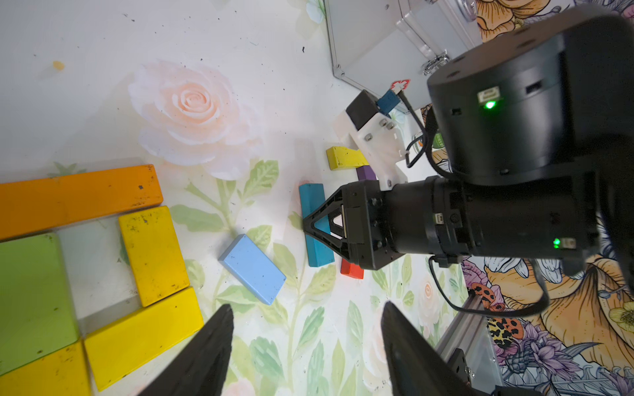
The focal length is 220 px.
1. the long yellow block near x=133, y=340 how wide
0.031 m
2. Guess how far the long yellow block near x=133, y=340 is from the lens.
0.140 m
